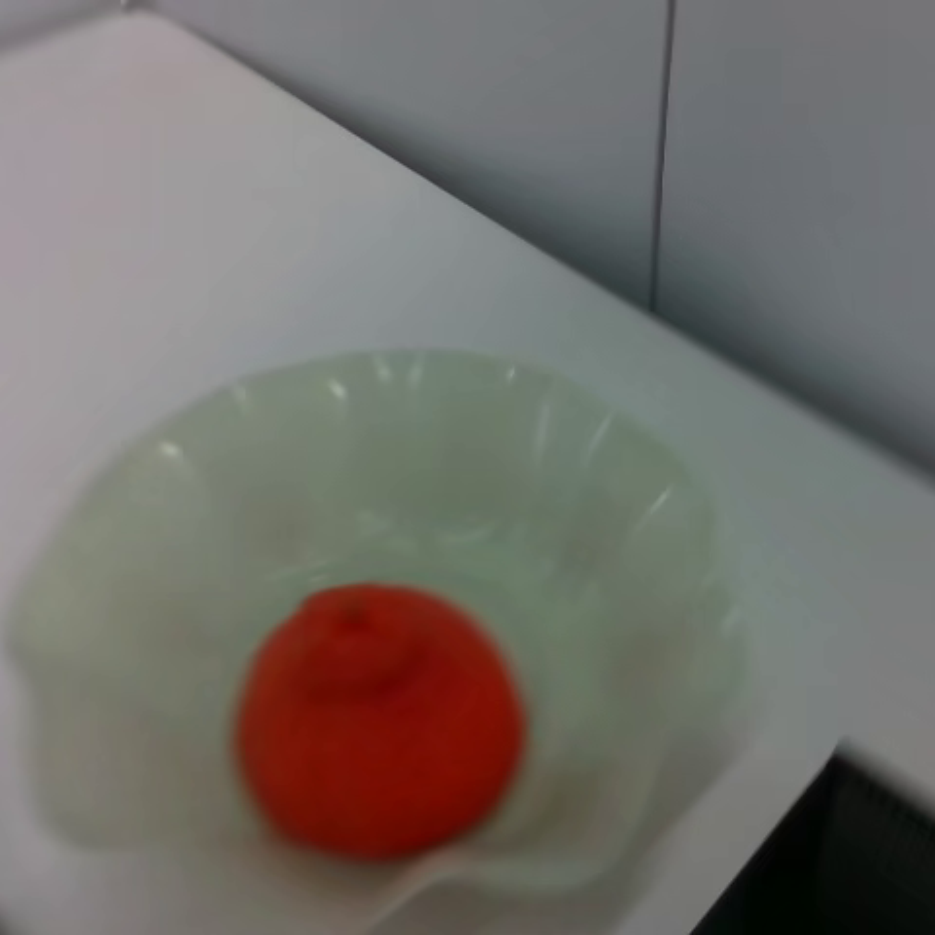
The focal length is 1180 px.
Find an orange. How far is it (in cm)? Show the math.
Position in the image: (380, 723)
Opposite edges: (243, 694), (521, 753)
Apparent size = sqrt((521 - 243)**2 + (753 - 694)**2) = 284 px
True size ~ 8.3 cm
Depth = focal length * true size / apparent size = 1180 * 8.3 / 284 = 34.5 cm
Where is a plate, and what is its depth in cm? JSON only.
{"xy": [583, 489], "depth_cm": 42.2}
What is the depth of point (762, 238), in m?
0.498
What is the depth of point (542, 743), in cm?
38.0
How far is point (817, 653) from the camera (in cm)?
41.3
